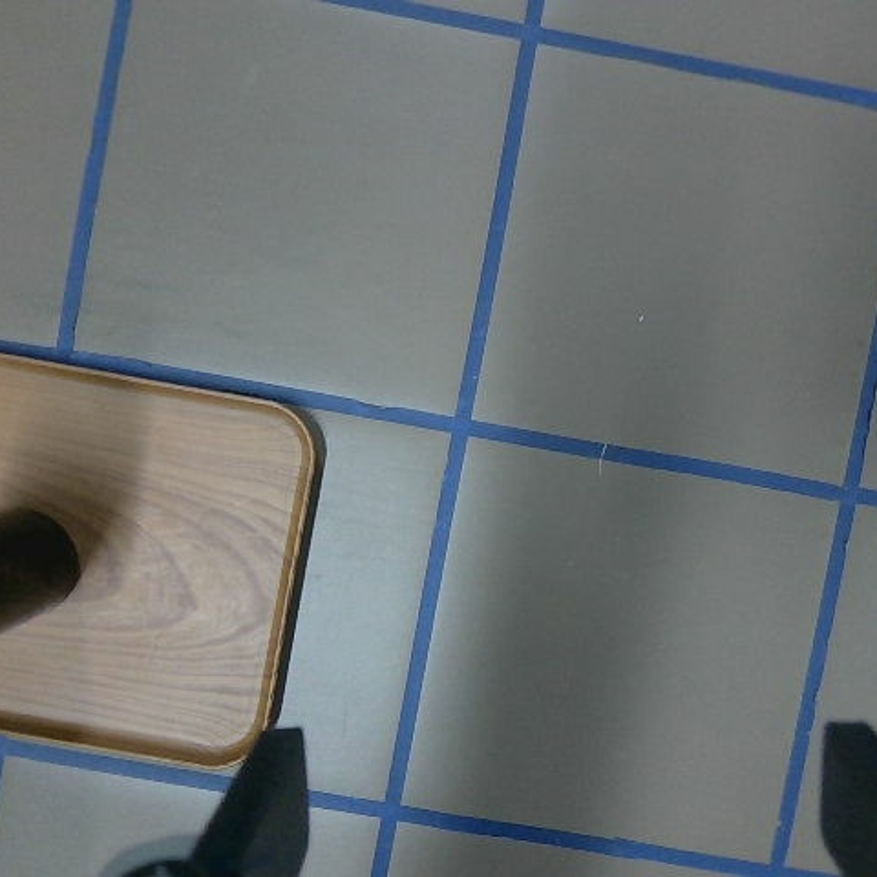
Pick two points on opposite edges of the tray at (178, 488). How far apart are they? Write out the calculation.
Real span ~ 22.2 cm
Edge pixels: (52, 739), (116, 377)
Apparent span = sqrt((116 - 52)**2 + (739 - 377)**2) = 368 px
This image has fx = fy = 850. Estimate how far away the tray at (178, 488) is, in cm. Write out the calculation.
Distance from the camera = focal length * real span / apparent span = 850 * 22.2 / 368 = 51.3 cm
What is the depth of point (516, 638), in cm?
51.6
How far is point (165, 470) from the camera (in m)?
0.507
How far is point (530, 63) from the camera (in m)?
0.508
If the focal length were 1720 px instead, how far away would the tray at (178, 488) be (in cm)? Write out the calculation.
Distance from the camera = focal length * real span / apparent span = 1720 * 22.2 / 368 = 103.8 cm
